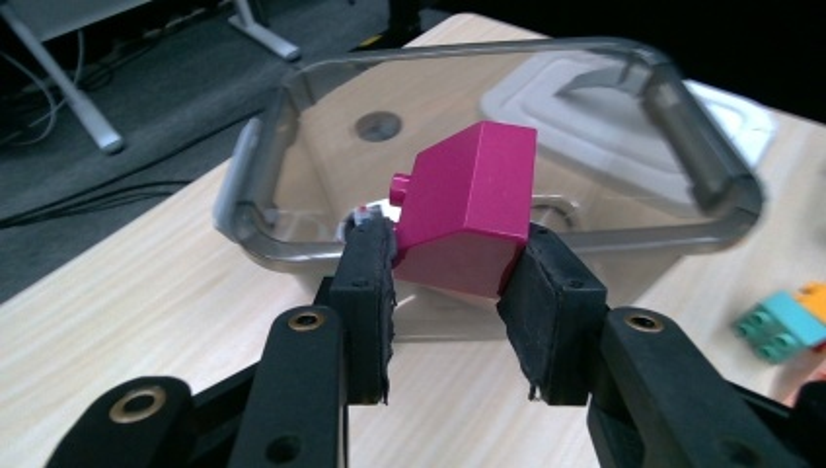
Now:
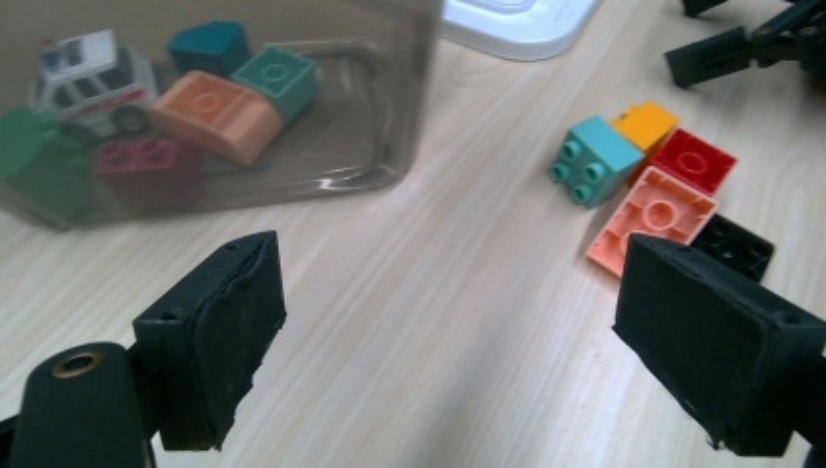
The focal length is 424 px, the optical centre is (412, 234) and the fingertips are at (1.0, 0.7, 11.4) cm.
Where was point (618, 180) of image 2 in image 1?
[806, 349]
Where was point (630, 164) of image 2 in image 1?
[818, 339]
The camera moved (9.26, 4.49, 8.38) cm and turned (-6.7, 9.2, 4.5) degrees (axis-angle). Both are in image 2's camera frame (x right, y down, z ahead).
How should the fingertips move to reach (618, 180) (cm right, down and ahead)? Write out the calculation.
Same point in image 1: (806, 349)
Lens distortion: small
With the camera's turn undone = (806, 349) rotated by (6.7, -9.2, -4.5) degrees = (694, 262)
Shift in y = 262 − 180 = 82 px
Pixels from centre = 262 − 234 = 28 px
Depth = (focal length × move down − pixels from centre × move ahead) ÷ shift = (424 × 4.49 − 28 × 8.38) ÷ 82 = (1903.76 − 234.64) ÷ 82 = 1669.12 ÷ 82 = 20.4 cm
Right of the camera = (x − centre x) × depth ÷ focal length = (618 − 412) × 20.4 ÷ 424 = 9.9 cm
Down from the camera = (y − centre y) × depth ÷ focal length = (180 − 234) × 20.4 ÷ 424 = -2.6 cm
Offset = (right, down, depth) − fingertips = (9.9, -2.6, 20.4) − (1.0, 0.7, 11.4) = (8.9, -3.3, 9.0) cm
Between the fingers? no
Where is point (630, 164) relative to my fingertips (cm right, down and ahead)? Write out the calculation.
Same point in image 1: (818, 339)
Lens distortion: small
With the camera's turn undone = (818, 339) rotated by (6.7, -9.2, -4.5) degrees = (703, 253)
Shift in y = 253 − 164 = 89 px
Pixels from centre = 253 − 234 = 19 px
Depth = (focal length × move down − pixels from centre × move ahead) ÷ shift = (424 × 4.49 − 19 × 8.38) ÷ 89 = (1903.76 − 159.22) ÷ 89 = 1744.54 ÷ 89 = 19.6 cm
Right of the camera = (x − centre x) × depth ÷ focal length = (630 − 412) × 19.6 ÷ 424 = 10.1 cm
Down from the camera = (y − centre y) × depth ÷ focal length = (164 − 234) × 19.6 ÷ 424 = -3.2 cm
Offset = (right, down, depth) − fingertips = (10.1, -3.2, 19.6) − (1.0, 0.7, 11.4) = (9.1, -3.9, 8.2) cm
Between the fingers? no
